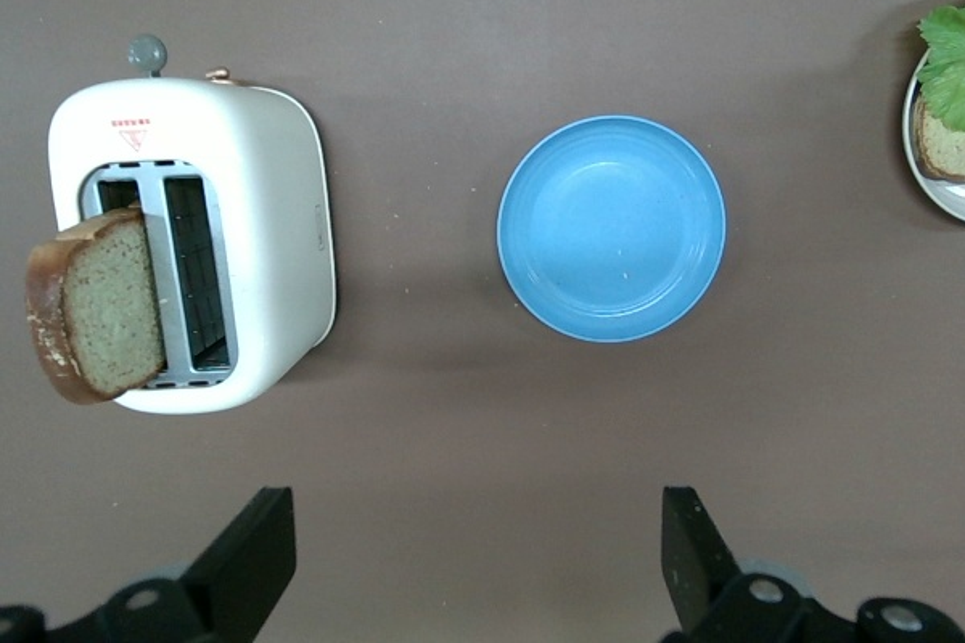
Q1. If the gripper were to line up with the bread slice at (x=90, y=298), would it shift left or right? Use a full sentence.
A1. To center on the bread slice at (x=90, y=298), the arm must translate left.

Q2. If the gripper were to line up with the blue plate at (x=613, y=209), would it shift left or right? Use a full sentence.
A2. To center on the blue plate, the arm must translate right.

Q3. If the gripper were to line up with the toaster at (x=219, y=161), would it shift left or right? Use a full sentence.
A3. To center on the toaster, the arm must translate left.

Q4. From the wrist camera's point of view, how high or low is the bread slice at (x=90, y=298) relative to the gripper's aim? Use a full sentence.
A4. The TCP, moving up or down in the tool frame to center on the bread slice at (x=90, y=298), needs to go 2.6 cm up.

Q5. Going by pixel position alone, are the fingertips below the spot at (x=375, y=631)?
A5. No.

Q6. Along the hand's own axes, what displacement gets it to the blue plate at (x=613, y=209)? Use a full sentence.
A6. Measured from the fingertips in the end effector's frame, the blue plate at (x=613, y=209) lies 9.2 cm right, 7.6 cm up and 39.7 cm forward.

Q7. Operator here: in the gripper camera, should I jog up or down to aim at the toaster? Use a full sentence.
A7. Pointing the TCP at the toaster means moving it in the image up.

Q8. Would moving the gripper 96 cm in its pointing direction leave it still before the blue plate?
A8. No.

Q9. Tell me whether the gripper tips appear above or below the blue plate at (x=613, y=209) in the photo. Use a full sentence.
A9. In the photo, the gripper tips are below the blue plate at (x=613, y=209).

